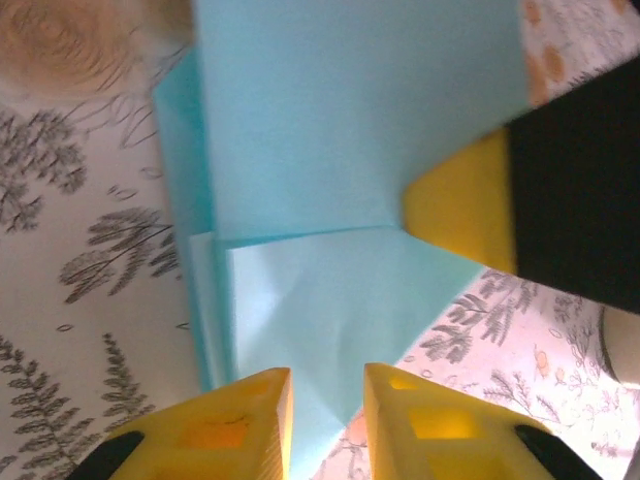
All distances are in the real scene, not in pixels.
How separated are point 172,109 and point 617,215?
0.123 m

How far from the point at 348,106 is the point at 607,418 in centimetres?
26.7

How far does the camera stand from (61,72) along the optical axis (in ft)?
0.368

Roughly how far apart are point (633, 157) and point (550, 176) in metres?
0.014

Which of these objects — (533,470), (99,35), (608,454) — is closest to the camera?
(533,470)

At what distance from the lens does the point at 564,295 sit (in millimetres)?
244

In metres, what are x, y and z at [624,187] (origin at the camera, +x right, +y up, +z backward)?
(0.060, 0.010, -0.078)

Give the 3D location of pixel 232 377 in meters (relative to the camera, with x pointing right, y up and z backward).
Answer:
(-0.026, -0.041, -0.119)

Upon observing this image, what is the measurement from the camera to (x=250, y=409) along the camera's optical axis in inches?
2.82

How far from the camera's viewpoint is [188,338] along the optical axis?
0.121m

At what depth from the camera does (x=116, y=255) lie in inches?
4.47

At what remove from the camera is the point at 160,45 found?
0.129 meters

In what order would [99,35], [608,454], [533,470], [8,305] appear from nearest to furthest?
[533,470], [8,305], [99,35], [608,454]

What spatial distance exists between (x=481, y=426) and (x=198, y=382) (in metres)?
0.086

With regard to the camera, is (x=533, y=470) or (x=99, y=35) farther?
(x=99, y=35)

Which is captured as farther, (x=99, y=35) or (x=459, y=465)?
(x=99, y=35)

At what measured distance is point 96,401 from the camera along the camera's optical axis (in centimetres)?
10.6

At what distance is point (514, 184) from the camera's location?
90mm

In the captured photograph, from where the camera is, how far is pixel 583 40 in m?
0.317

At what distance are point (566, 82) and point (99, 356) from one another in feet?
1.090

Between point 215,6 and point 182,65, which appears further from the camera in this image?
point 182,65

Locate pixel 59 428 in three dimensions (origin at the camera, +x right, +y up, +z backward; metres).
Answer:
(-0.066, -0.048, -0.101)

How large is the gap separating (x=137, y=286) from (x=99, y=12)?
0.083 metres
